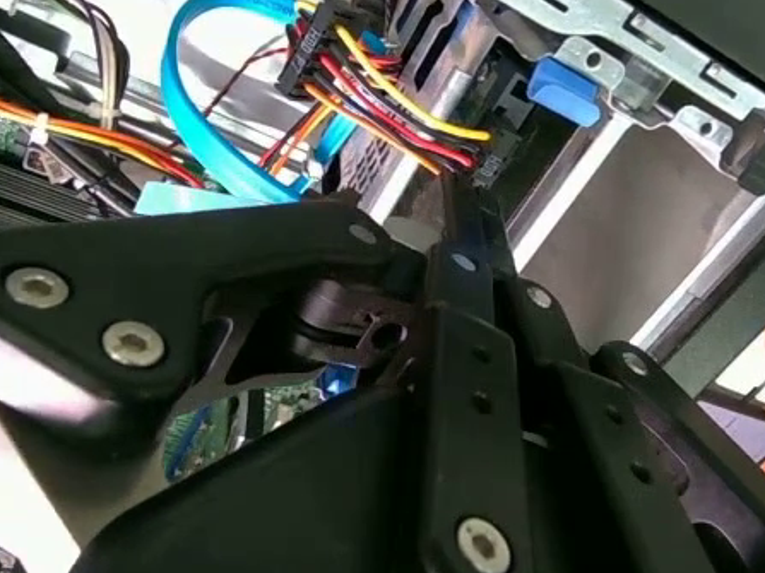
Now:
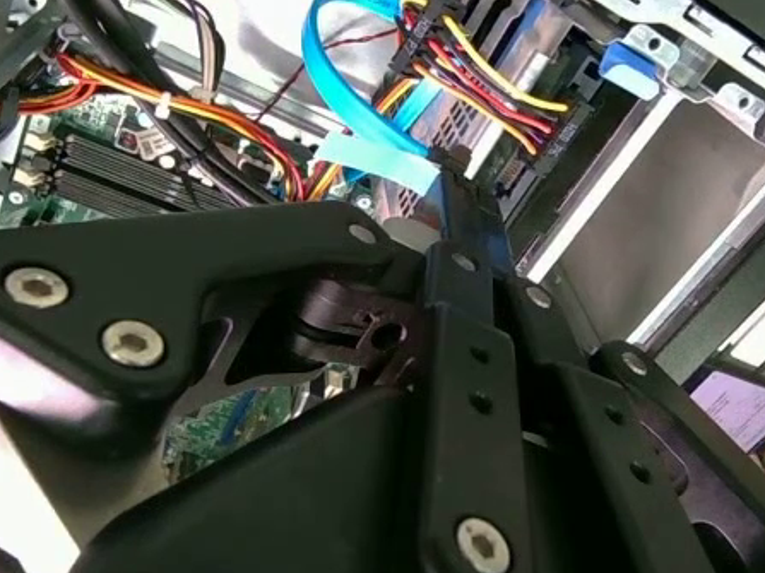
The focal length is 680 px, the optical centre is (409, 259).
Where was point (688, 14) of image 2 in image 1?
[630, 24]
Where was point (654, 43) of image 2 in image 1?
[593, 59]
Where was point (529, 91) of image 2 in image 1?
[446, 117]
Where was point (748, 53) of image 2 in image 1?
[706, 72]
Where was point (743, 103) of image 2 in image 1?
[705, 129]
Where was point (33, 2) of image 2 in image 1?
out of view
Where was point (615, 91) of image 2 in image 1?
[548, 116]
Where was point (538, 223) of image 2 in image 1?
hidden
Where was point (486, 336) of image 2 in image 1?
on the gripper
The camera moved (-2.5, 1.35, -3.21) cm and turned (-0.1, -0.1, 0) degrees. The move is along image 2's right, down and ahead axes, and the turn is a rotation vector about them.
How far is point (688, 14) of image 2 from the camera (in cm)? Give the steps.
In image 1: (630, 24)
Lens distortion: small
Without the rotation = (630, 24) rotated by (0.1, 0.1, 0) degrees = (631, 23)
Disparity in x = 631 - 688 = -57 px
Pixels from centre = 631 - 409 = 222 px
Depth = (focal length · move right - pixels from centre · move ahead) / disparity = (680 · (-2.5) - 222 · (-3.21)) / (-57) = (-1700 - (-712.62)) / (-57) = -987.38 / (-57) = 17.3 cm
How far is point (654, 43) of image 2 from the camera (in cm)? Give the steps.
In image 1: (593, 59)
Lens distortion: small
Without the rotation = (593, 59) rotated by (0.1, 0.1, 0) degrees = (594, 58)
Disparity in x = 594 - 654 = -60 px
Pixels from centre = 594 - 409 = 185 px
Depth = (focal length · move right - pixels from centre · move ahead) / disparity = (680 · (-2.5) - 185 · (-3.21)) / (-60) = (-1700 - (-593.85)) / (-60) = -1106.15 / (-60) = 18.4 cm
